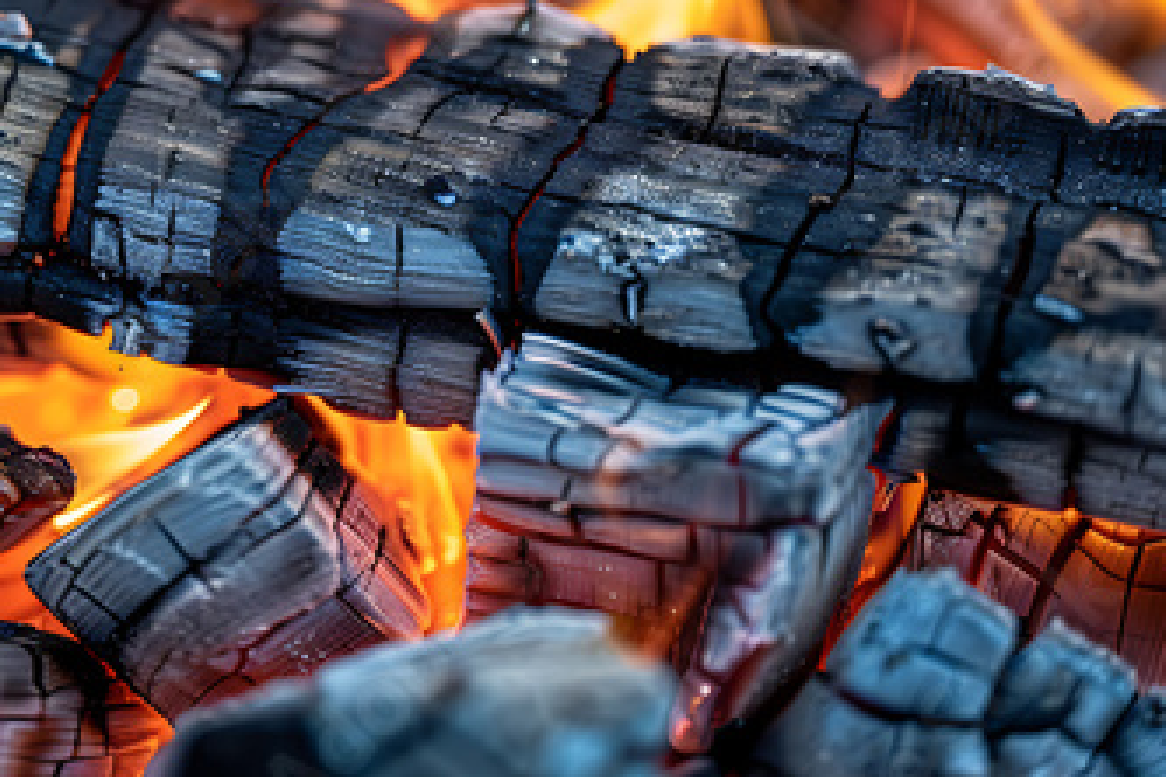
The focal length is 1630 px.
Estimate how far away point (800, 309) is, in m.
0.311
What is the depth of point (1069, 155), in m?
0.327
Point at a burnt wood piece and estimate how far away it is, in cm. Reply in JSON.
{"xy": [674, 516], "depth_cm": 29.8}
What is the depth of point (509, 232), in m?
0.328
